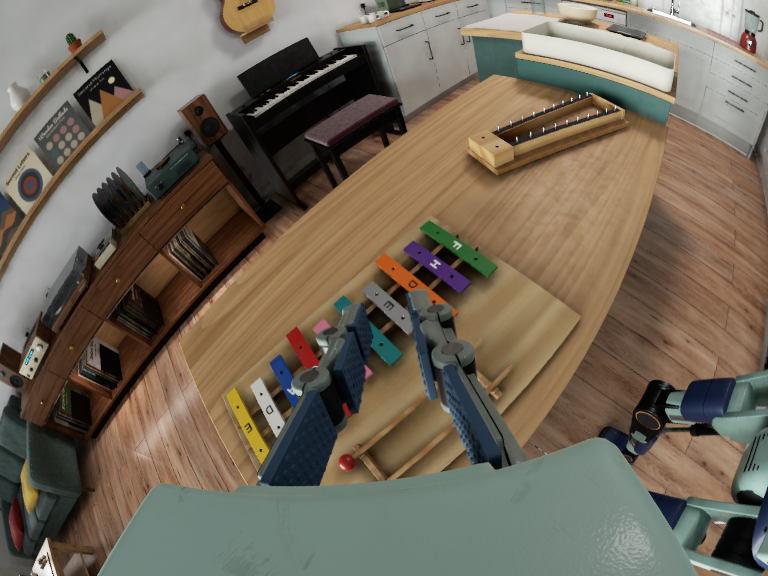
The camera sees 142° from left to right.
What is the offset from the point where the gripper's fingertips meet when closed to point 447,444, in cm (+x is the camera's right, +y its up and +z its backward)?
(7.1, -15.8, -15.2)

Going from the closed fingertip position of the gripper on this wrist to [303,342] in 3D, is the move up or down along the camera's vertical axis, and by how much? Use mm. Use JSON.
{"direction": "down", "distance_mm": 56}

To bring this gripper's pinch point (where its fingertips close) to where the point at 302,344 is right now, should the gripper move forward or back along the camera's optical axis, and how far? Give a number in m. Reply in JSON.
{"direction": "forward", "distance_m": 0.263}

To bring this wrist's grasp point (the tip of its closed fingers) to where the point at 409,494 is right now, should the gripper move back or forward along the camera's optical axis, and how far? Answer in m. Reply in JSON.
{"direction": "back", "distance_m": 0.129}

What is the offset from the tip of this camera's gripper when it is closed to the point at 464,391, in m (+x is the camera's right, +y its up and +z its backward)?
(0.021, -0.007, 0.083)

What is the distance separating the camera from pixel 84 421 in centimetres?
141.7

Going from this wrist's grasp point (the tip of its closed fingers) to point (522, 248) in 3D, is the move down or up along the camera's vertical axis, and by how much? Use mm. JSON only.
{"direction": "up", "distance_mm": 84}

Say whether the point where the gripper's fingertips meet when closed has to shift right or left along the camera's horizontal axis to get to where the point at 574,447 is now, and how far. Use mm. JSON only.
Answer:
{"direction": "right", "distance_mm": 27}

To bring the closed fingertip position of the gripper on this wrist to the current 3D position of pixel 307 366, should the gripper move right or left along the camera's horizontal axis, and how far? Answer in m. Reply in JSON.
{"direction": "left", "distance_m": 0.109}

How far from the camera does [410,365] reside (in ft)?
1.27

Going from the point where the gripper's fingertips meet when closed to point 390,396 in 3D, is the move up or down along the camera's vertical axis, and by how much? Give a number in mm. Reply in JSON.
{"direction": "down", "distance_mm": 113}

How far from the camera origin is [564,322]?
1.159 ft

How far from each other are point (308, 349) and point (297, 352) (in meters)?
0.02

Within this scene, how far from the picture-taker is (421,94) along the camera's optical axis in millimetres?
2192

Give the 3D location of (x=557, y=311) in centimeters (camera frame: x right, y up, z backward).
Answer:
(22.9, -3.1, -36.4)

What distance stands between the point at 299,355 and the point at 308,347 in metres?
0.02

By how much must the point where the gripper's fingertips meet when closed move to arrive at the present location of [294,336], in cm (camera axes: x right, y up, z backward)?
(-13.6, -4.9, -27.5)

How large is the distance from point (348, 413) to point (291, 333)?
0.515 ft

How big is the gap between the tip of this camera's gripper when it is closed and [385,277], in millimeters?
308

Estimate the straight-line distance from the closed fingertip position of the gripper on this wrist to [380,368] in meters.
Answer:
0.24
